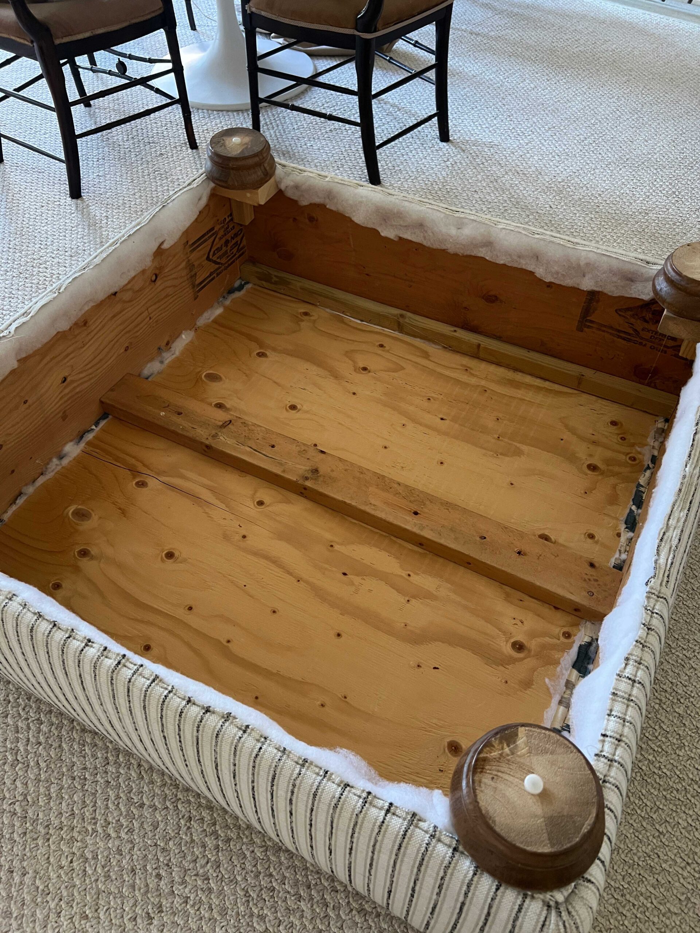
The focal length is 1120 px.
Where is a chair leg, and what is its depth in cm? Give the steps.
Location: (61, 114)
Edge pixels: (46, 43), (79, 196)
Size in the image = sqrt((79 - 46)**2 + (196 - 43)**2) = 157 px
Real size ~ 32.8 cm
Depth = focal length * real size / size in the image = 1120 * 32.8 / 157 = 234.0 cm
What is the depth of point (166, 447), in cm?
218.4
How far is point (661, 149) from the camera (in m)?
2.720
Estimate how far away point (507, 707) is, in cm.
186.2
